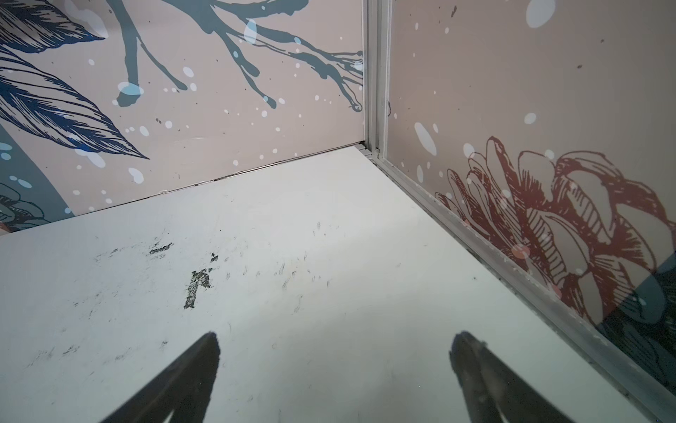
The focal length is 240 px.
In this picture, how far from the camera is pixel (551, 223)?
The camera is 24.1 centimeters from pixel (551, 223).
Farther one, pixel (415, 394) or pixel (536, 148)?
That's pixel (536, 148).
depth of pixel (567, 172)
That's 21.6 centimeters.
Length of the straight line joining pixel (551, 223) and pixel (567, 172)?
My estimate is 5.3 centimeters.
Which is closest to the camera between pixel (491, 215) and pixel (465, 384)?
Pixel (465, 384) is nearer.
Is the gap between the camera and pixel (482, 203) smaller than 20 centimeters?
no
